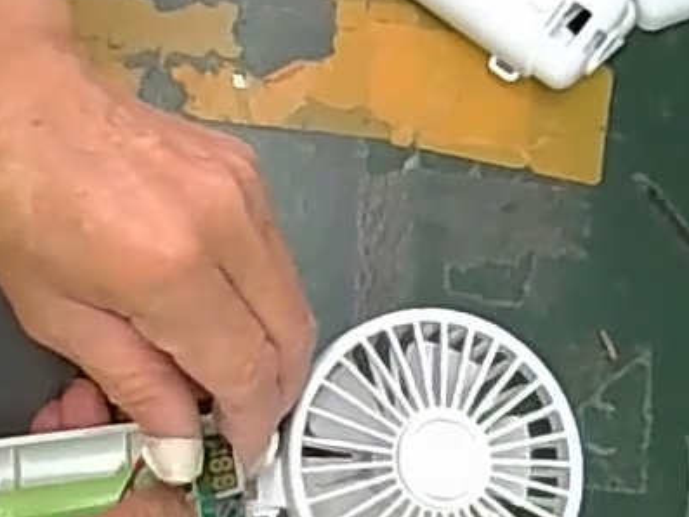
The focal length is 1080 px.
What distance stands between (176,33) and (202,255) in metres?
0.15

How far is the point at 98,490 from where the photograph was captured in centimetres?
32.7

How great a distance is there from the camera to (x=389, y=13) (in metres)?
0.39

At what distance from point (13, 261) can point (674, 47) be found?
251 mm

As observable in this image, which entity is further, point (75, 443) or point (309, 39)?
point (309, 39)

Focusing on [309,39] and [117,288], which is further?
[309,39]

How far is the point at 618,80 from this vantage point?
1.296 feet

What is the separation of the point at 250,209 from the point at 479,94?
138mm

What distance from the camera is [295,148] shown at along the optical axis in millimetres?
380

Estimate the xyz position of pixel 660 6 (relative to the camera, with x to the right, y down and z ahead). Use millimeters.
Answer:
(113, -91, 392)

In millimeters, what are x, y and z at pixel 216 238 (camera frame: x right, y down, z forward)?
(-32, -5, 265)

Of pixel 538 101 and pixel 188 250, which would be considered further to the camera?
pixel 538 101

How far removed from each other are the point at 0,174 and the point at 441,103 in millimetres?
173

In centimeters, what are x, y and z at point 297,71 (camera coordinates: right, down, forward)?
(-1.7, -6.7, 38.2)

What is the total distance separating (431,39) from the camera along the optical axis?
38.8 centimetres

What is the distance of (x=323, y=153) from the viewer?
381mm

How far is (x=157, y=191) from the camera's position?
26.5cm

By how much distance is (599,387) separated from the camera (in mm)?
380

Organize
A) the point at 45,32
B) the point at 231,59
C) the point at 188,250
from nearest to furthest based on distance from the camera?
the point at 188,250
the point at 45,32
the point at 231,59

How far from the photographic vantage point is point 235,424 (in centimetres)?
29.0

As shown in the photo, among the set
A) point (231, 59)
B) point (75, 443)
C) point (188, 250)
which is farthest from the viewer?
point (231, 59)

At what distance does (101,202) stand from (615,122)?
0.21 m

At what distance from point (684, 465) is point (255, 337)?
0.581 ft
